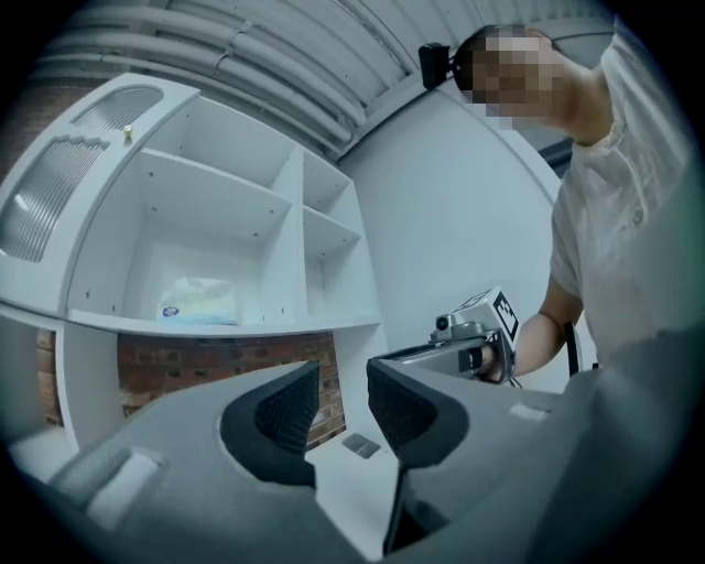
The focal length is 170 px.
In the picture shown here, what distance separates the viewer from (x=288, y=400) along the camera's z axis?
0.246 ft

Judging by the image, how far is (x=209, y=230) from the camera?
420 mm

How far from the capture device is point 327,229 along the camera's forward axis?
0.549m

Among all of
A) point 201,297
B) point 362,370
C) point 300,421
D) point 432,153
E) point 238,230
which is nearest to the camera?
point 300,421

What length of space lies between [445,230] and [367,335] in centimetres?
62.1

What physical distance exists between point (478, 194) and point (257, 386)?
38.94 inches

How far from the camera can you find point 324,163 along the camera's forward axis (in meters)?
0.600

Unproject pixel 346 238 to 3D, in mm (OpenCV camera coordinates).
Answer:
(-16, -159, 619)

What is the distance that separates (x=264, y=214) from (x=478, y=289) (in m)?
0.843

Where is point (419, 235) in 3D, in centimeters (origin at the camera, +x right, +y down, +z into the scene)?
(36.0, -23.8, 82.3)

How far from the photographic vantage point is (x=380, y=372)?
3.73 inches

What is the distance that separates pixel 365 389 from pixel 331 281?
0.442 metres

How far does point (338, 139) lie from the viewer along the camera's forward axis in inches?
40.48

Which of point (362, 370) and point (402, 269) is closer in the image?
point (362, 370)

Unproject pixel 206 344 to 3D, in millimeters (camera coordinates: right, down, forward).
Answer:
(-428, 191, 386)

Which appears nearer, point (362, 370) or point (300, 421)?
point (300, 421)

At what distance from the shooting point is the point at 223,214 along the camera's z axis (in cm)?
37.8

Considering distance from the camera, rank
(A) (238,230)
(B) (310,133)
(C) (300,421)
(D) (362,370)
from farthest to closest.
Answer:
(B) (310,133)
(D) (362,370)
(A) (238,230)
(C) (300,421)

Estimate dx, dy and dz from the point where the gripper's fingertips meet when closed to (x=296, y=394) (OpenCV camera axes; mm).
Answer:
(-39, 13, -27)

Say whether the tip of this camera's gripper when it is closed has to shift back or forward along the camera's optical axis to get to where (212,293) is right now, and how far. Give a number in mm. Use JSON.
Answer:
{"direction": "forward", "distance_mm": 120}

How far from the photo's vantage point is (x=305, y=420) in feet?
0.298

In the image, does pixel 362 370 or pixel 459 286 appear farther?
pixel 459 286

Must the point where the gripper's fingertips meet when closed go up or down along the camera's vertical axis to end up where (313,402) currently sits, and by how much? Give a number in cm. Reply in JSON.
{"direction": "down", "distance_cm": 3.2}

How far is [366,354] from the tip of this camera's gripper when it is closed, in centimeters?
49.0

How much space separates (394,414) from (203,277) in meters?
0.552

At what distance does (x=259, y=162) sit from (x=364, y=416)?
1.060 meters

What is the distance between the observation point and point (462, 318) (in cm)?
19.0
